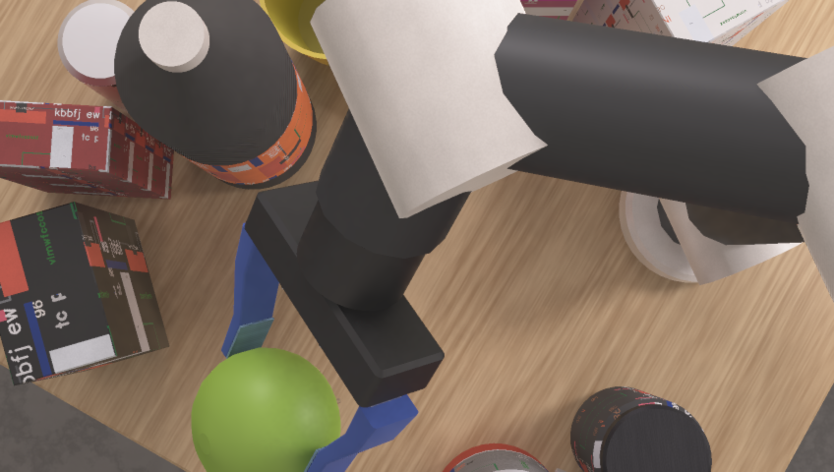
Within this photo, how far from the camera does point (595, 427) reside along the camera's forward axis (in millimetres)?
794

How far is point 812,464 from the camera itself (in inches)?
68.02

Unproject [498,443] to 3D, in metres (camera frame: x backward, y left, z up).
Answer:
(-0.890, -0.056, -0.142)

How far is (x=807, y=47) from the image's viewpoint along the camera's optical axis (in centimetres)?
90.9

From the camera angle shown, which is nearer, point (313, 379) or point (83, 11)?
point (313, 379)

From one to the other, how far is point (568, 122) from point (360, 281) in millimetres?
125

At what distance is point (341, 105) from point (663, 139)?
0.486 metres

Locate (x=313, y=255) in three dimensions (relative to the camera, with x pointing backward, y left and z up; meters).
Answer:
(-0.538, 0.043, -0.008)

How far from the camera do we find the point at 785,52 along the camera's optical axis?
35.77 inches

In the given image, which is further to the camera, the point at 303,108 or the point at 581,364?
the point at 581,364

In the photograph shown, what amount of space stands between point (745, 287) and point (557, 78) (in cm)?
49.2

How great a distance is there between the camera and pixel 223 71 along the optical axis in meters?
0.629

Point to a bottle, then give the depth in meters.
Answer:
(216, 88), 0.633 meters

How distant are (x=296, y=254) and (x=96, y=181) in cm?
26.4

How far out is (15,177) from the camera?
786 millimetres

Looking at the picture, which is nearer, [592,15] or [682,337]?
[592,15]

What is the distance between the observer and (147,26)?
23.35 inches

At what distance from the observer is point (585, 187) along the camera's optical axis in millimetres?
903
